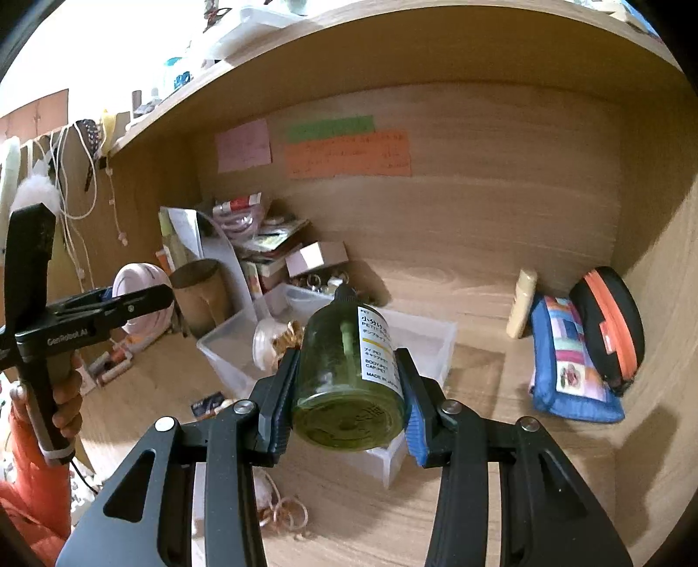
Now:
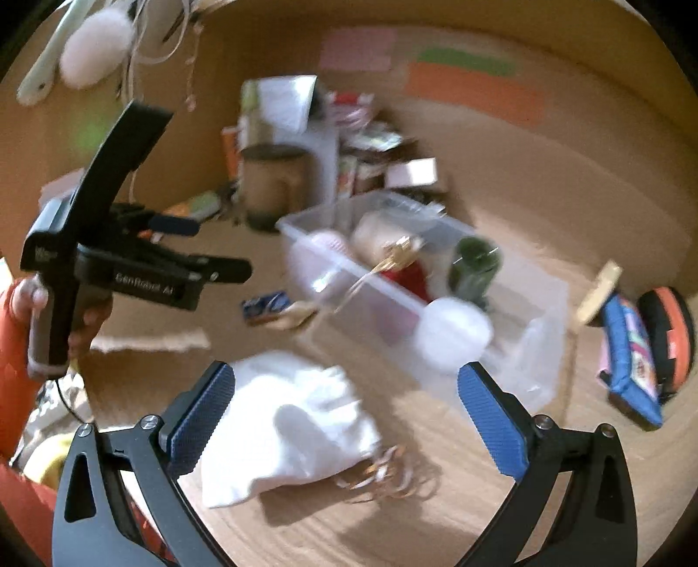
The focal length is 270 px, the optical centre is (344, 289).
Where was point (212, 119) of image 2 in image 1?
[145, 247]
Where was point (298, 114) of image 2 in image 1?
[195, 241]
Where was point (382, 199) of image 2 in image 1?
[285, 290]
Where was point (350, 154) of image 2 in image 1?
[248, 259]
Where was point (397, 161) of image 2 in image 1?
[293, 249]
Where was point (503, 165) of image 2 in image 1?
[389, 218]
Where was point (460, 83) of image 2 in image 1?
[329, 154]
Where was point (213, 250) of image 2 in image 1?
[170, 363]
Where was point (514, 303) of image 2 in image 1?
[417, 353]
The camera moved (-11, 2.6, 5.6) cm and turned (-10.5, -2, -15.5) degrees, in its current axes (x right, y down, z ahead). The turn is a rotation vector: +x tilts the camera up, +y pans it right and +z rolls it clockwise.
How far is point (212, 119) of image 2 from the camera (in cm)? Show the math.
In image 1: (145, 247)
Lens distortion: too large to triangulate
Depth by eye ≈ 34.7 cm
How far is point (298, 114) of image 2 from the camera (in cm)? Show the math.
In image 1: (195, 241)
Lens distortion: too large to triangulate
Depth by eye ≈ 26.0 cm
